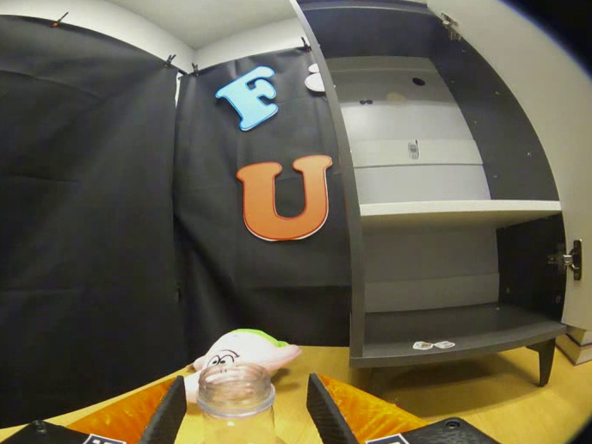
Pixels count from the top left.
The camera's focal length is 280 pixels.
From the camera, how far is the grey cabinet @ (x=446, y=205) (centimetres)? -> 29 centimetres
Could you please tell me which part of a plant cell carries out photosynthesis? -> The chloroplast
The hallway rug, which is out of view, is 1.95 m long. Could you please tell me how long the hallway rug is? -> 1.95 m
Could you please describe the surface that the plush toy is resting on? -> It is resting on a light, wood-coloured surface.
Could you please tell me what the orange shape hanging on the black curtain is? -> It is a large orange letter U.
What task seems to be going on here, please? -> Gripping or moving a clear container
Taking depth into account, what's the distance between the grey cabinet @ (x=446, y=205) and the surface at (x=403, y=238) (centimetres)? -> 26 centimetres
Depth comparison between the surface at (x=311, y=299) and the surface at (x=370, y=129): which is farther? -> the surface at (x=311, y=299)
